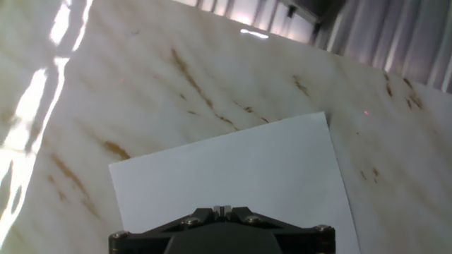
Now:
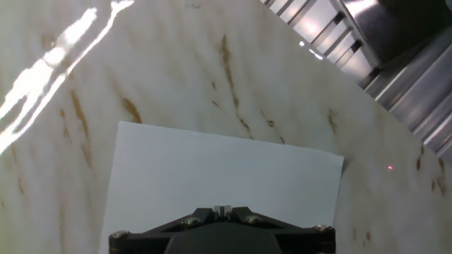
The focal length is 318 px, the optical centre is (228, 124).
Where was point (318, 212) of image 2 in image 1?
[322, 169]
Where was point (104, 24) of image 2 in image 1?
[56, 82]
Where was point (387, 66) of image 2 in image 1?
[324, 18]
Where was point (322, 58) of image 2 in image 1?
[266, 34]
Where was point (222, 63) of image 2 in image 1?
[181, 73]
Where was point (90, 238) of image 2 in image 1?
out of view
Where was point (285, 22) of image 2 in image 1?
[221, 15]
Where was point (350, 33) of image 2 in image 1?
[281, 3]
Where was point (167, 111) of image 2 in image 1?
[149, 137]
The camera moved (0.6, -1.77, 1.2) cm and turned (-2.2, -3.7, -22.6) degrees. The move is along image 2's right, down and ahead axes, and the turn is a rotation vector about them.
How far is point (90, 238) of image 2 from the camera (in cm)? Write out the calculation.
Same point in image 1: out of view, so can't triangulate
Depth ≈ 43.0 cm
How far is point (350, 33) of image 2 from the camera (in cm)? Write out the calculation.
Same point in image 1: (281, 3)
Lens distortion: small
Corrected for the turn = (281, 3) rotated by (2.2, 3.7, 22.6) degrees = (349, 22)
Parallax in y = 22 - 33 = -11 px
Pixels from centre = 22 - 124 = -102 px
Depth = (focal length · move down - pixels from centre · move ahead) / parallax = (318 · (-1.77) - (-102) · 1.2) / (-11) = (-562.86 - (-122.4)) / (-11) = -440.46 / (-11) = 40.0 cm
